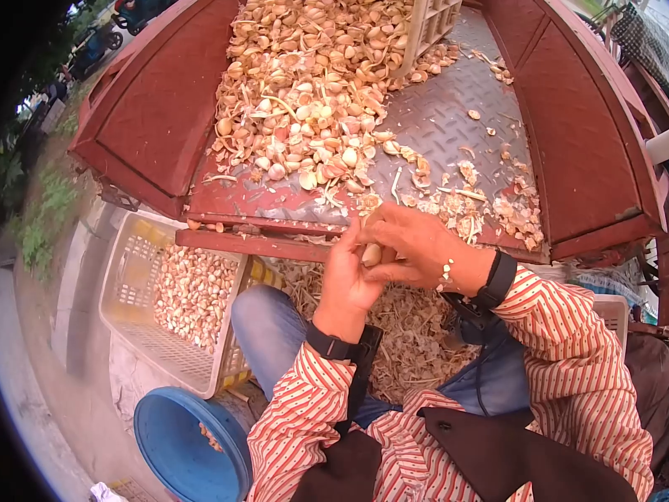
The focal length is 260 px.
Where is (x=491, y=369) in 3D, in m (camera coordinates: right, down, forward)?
(0.231, 0.181, 0.304)

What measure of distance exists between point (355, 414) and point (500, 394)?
9.33 inches

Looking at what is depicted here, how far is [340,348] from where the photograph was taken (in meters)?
0.269

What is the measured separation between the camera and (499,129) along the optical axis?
39.0cm

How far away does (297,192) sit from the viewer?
378 millimetres

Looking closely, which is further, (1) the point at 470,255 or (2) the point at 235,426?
(2) the point at 235,426

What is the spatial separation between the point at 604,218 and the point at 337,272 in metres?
0.348

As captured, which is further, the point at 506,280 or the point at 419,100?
the point at 419,100

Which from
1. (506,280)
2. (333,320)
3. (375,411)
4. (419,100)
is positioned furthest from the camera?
(419,100)

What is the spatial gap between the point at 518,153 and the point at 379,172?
289mm

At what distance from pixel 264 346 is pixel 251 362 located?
0.178ft

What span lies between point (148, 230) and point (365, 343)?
90.9 centimetres

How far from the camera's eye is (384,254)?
11.92 inches

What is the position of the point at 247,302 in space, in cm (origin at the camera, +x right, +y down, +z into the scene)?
(-15.0, 8.5, 41.2)

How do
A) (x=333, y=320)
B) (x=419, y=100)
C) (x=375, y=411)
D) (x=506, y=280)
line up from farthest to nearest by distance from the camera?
(x=419, y=100) > (x=375, y=411) > (x=333, y=320) > (x=506, y=280)

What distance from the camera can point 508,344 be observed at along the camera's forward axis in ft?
1.006

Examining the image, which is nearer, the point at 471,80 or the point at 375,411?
the point at 375,411

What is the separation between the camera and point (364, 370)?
0.983ft

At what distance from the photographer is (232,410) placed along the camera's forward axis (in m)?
0.513

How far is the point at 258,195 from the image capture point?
0.382 meters

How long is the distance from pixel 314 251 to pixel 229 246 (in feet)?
0.436

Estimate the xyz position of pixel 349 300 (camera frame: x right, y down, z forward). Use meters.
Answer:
(0.016, 0.053, 0.276)

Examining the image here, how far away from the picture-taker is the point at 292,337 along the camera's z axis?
0.404 m
